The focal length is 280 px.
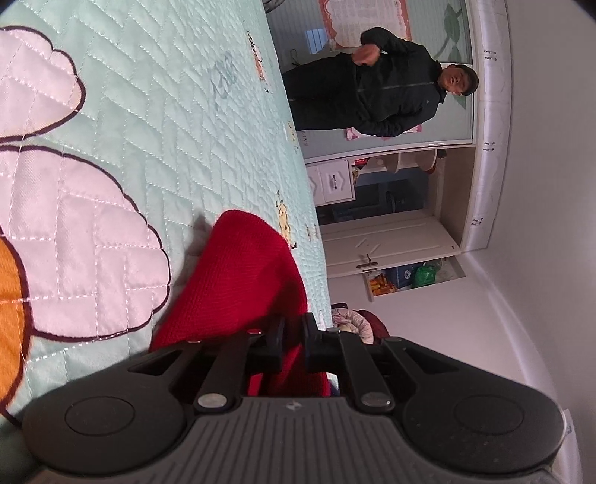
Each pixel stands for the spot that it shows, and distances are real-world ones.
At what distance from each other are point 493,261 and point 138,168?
11.016 ft

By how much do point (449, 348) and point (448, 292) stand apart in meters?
0.641

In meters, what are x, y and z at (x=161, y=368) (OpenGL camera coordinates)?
(-0.042, -0.037, -0.076)

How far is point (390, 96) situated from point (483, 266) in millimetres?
2374

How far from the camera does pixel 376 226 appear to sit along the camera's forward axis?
3.218m

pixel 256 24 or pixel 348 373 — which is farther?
pixel 256 24

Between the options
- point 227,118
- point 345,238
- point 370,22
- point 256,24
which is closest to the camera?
point 227,118

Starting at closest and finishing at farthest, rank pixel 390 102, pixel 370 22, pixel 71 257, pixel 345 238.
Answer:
pixel 71 257, pixel 390 102, pixel 370 22, pixel 345 238

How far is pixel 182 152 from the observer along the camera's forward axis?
0.140m

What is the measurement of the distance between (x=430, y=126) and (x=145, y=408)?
239.5 cm

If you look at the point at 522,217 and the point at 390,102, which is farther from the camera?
the point at 522,217

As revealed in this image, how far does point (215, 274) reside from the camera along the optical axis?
12.4cm

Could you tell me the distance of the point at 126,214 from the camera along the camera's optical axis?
89 millimetres

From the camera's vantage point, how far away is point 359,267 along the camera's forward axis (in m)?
2.706

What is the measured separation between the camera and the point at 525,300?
1.969 metres

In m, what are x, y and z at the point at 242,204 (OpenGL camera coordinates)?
(-0.045, 0.042, -0.242)

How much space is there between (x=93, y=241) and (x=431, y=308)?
9.040 ft

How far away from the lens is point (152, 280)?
0.100 meters

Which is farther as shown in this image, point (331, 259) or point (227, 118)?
point (331, 259)

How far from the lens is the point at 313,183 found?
223.3 centimetres

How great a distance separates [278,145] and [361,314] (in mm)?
1577

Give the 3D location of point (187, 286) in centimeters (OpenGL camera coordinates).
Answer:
(-4.7, -1.5, -11.7)

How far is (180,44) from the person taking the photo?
138mm
